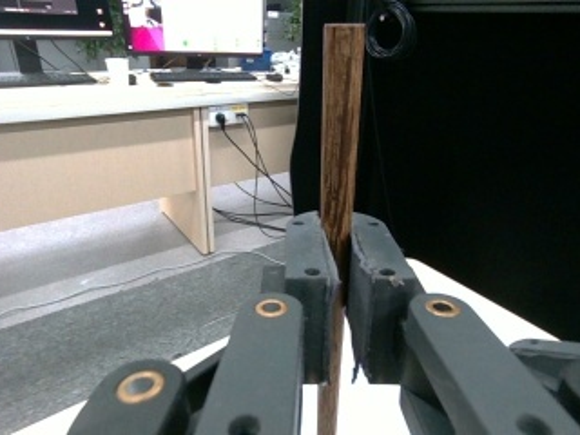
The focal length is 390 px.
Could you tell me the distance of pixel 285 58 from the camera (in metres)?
1.970

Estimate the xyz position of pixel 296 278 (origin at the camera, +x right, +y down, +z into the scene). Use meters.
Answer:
(0.001, 0.012, 0.077)

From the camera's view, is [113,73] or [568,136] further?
[113,73]

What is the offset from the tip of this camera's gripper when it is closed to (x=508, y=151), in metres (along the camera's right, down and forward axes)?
(0.607, -0.195, 0.981)

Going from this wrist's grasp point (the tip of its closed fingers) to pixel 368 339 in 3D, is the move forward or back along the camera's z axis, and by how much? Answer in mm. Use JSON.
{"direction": "back", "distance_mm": 33}

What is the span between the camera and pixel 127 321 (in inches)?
56.17

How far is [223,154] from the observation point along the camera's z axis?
1681 millimetres

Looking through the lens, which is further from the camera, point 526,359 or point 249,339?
point 526,359

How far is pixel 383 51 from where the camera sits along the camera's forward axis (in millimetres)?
1275

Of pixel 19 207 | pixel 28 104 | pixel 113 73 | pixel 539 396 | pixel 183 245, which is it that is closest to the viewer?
pixel 539 396

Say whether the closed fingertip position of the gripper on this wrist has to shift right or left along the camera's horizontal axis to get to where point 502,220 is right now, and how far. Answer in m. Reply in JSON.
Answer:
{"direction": "right", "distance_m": 0.629}

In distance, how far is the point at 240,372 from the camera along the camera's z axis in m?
0.055

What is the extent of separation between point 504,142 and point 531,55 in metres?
0.231

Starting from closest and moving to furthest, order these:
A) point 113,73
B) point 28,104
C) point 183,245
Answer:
1. point 28,104
2. point 113,73
3. point 183,245

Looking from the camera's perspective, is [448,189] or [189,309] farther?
[189,309]

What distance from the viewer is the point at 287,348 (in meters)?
0.059

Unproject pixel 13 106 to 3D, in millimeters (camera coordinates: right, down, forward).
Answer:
(-814, -329, 1170)

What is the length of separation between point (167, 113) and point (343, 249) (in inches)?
59.27

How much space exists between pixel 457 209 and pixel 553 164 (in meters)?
0.325

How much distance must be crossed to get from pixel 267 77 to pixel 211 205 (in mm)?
634

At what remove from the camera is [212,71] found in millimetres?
1797

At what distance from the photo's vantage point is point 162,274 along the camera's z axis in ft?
5.581

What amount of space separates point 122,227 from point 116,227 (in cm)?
2.7

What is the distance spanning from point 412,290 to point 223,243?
1903mm

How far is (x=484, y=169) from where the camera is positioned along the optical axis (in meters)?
1.166

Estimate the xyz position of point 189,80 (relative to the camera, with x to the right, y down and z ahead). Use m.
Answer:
(-0.414, -0.566, 1.634)

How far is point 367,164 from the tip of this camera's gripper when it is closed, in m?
1.473
